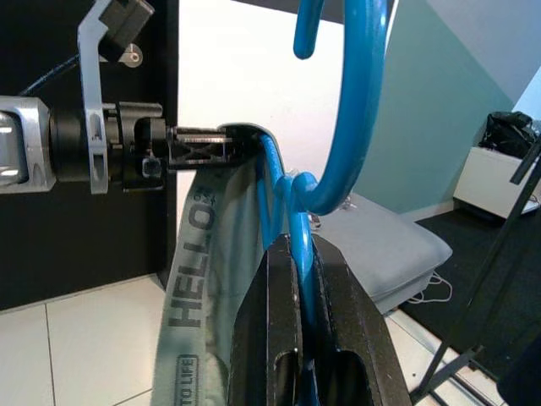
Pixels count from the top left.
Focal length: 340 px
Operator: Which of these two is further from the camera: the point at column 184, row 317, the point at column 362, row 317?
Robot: the point at column 184, row 317
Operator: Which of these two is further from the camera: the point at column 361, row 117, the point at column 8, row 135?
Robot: the point at column 8, row 135
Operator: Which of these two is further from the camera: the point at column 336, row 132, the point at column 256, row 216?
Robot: the point at column 256, row 216
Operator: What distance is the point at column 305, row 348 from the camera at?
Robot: 74 millimeters
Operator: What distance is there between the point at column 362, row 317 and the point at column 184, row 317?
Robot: 147 millimeters
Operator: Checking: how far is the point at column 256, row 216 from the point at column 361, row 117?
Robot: 137 millimeters
